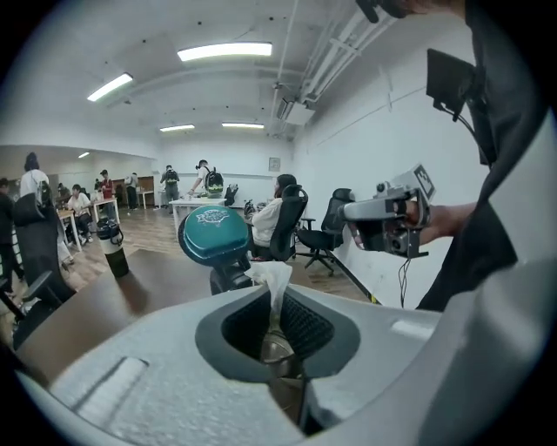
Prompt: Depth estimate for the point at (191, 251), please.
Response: The range from the camera to the point at (191, 251) is 0.14 m.

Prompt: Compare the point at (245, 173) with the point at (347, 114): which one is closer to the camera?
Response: For the point at (245, 173) versus the point at (347, 114), closer to the camera is the point at (347, 114).

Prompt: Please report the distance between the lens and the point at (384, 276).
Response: The estimated depth of the point at (384, 276) from the camera is 1.09 m.

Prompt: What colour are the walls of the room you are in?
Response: The walls are white.

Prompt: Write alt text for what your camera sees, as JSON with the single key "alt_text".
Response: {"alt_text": "Fisheye view from a gripper in a bright room with office chairs, tables and several people in the background, and a person at the right holding a handheld device."}

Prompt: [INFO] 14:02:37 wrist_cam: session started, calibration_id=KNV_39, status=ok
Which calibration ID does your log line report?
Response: KNV_39

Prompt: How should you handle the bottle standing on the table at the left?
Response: Grip its body gently, keeping it upright.

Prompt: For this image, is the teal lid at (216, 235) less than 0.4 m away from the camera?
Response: yes

